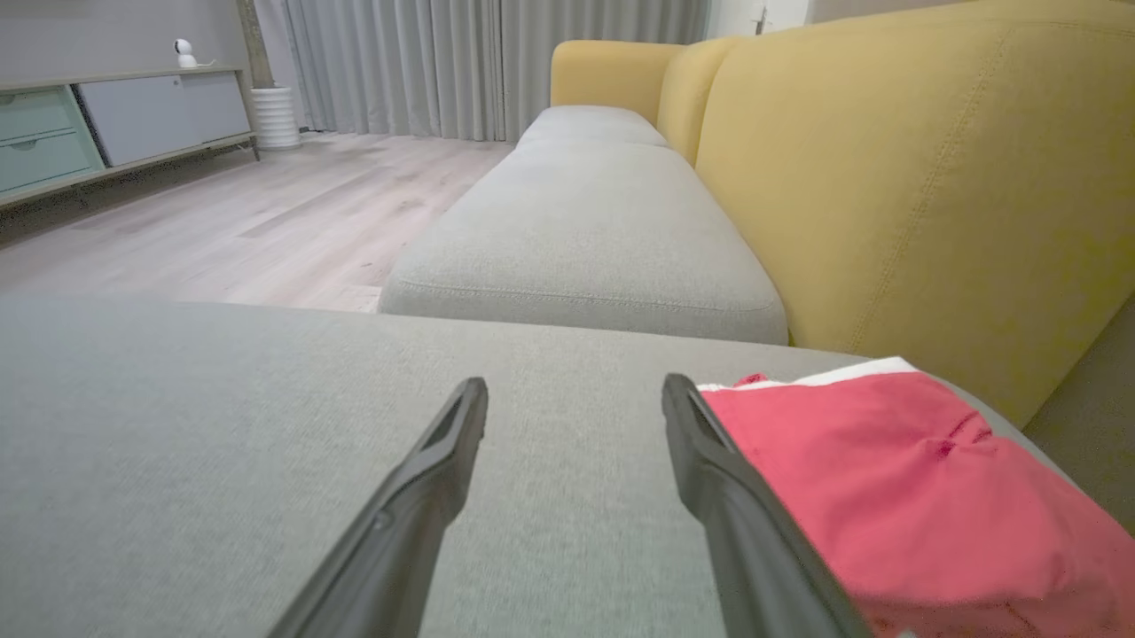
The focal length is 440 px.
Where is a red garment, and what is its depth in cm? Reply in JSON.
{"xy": [896, 495], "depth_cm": 18.5}
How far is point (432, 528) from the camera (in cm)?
7.3
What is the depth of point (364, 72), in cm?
322.1
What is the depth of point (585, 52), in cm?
239.4
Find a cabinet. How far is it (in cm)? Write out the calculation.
Location: (107, 124)
Edges: (156, 76), (174, 152)
Span in the image = sqrt((174 - 156)^2 + (152 - 76)^2) = 78 px
Physical span: about 32.6 cm
Distance from the camera = focal length * physical span / span in the image = 440 * 32.6 / 78 = 183.9 cm
